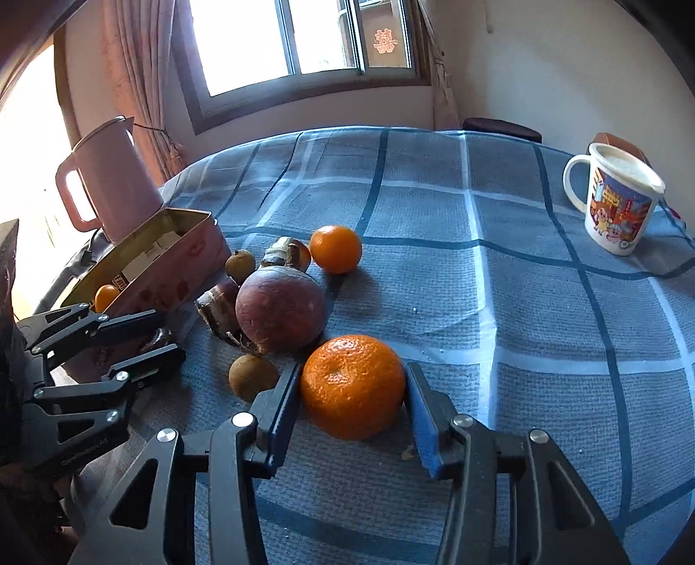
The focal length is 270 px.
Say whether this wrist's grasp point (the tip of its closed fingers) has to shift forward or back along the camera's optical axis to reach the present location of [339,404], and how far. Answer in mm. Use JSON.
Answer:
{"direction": "back", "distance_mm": 36}

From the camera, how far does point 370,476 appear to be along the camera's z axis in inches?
3.94

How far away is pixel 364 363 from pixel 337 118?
1.59 meters

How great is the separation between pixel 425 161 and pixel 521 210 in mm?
124

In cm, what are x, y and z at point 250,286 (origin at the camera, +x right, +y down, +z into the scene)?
(-5.2, -0.7, 13.2)

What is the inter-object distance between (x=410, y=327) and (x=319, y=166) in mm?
255

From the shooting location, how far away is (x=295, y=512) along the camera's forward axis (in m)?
0.09

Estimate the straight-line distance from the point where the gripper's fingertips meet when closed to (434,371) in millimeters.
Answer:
43

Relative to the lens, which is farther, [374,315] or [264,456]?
[374,315]

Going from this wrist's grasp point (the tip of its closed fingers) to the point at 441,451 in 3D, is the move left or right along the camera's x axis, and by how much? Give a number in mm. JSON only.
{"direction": "right", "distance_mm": 26}

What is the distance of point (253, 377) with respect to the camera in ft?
0.40

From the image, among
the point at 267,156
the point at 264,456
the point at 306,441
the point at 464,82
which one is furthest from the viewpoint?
the point at 464,82

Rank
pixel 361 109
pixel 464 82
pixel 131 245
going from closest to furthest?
pixel 131 245 < pixel 361 109 < pixel 464 82

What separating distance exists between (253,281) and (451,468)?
122 millimetres

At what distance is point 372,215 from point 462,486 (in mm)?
236

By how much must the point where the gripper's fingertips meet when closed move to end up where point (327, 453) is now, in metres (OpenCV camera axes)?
(-0.012, 0.036, -0.019)

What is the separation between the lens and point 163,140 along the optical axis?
699 millimetres

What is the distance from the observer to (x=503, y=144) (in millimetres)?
250

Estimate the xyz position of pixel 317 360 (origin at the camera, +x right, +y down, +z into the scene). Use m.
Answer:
(-0.014, 0.025, 0.108)

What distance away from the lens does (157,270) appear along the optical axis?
172 mm

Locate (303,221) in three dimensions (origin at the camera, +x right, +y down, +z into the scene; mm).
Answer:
(-46, -77, 255)

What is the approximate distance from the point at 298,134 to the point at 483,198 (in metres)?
0.28

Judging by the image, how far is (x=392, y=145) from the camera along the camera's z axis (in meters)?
0.29

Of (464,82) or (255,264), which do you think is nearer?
(255,264)

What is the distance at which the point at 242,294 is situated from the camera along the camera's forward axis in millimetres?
134

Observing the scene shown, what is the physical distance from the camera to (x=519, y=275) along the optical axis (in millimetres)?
168

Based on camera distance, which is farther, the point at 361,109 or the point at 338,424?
the point at 361,109
